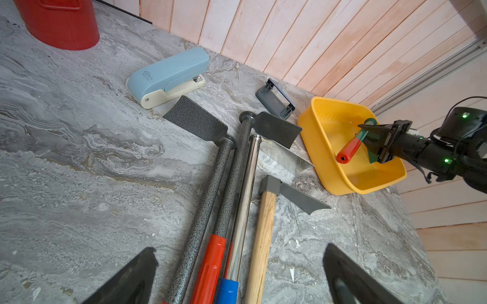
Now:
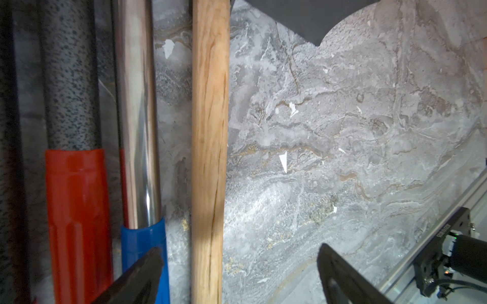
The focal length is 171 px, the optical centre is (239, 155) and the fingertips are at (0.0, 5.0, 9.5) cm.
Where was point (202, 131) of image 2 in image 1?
[261, 242]
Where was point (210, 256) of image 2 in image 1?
out of view
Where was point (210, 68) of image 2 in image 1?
[268, 218]
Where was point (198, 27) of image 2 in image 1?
[265, 203]
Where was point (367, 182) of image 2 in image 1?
out of view
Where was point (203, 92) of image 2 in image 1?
[264, 226]
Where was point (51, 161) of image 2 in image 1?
[213, 239]
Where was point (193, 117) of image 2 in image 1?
[257, 234]
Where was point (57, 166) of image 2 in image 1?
[214, 241]
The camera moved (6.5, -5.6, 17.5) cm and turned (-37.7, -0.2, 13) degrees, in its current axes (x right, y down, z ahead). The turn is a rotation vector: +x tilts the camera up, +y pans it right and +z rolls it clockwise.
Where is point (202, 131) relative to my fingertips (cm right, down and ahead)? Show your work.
Match in image 1: (261, 242)
Lens distortion: small
With the camera's turn undone = (261, 242) rotated by (37.7, 0.2, -13) degrees = (265, 117)
Disparity in x = 265 − 202 = 63 px
Pixels from centre = 265 − 239 = 26 px
Depth = (focal length × move right − pixels from centre × move ahead) / disparity = (171 × 6.5 − 26 × 17.5) / 63 = (1111.5 − 455) / 63 = 656.5 / 63 = 10.4 cm
Right of the camera = (x − centre x) × depth / focal length = (202 − 239) × 10.4 / 171 = -2.3 cm
Down from the camera = (y − centre y) × depth / focal length = (131 − 155) × 10.4 / 171 = -1.5 cm
Offset = (right, down, depth) − fingertips = (-2.3, -1.5, 10.4) − (0.0, 5.0, 9.5) = (-2.3, -6.5, 0.9) cm
Between the fingers? no
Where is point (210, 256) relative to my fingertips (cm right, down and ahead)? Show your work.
Match in image 1: out of view, so can't triangulate
Estimated depth ≈ 12.2 cm
Right of the camera ≈ -2.1 cm
Down from the camera ≈ 6.8 cm
Offset = (right, down, depth) − fingertips = (-2.1, 6.8, 12.2) − (0.0, 5.0, 9.5) = (-2.1, 1.8, 2.7) cm
Between the fingers? no
